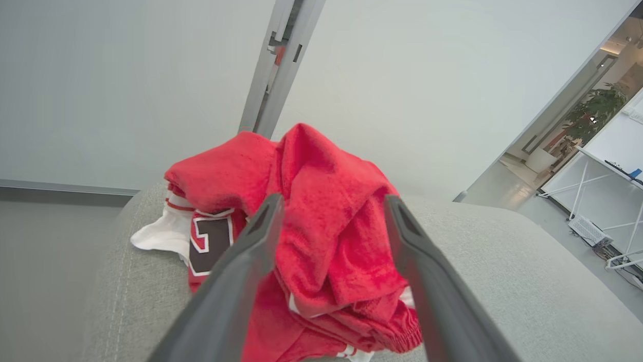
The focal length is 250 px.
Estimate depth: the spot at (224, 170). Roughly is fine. The spot at (224, 170) sits about 18 cm away.
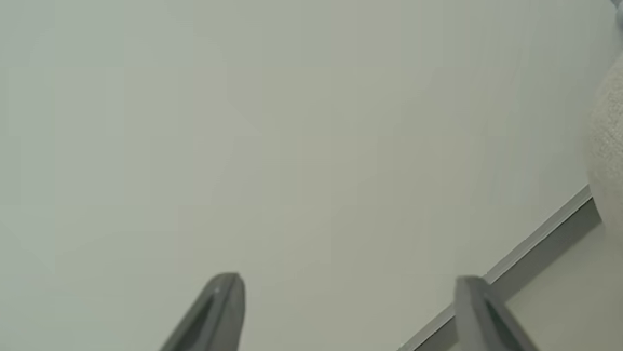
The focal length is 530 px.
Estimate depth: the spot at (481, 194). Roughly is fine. The spot at (481, 194) sits about 68 cm away.
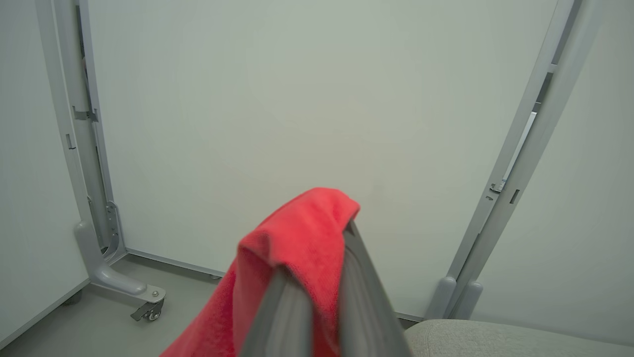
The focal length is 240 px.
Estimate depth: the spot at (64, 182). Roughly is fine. The spot at (64, 182) sits about 52 cm away.
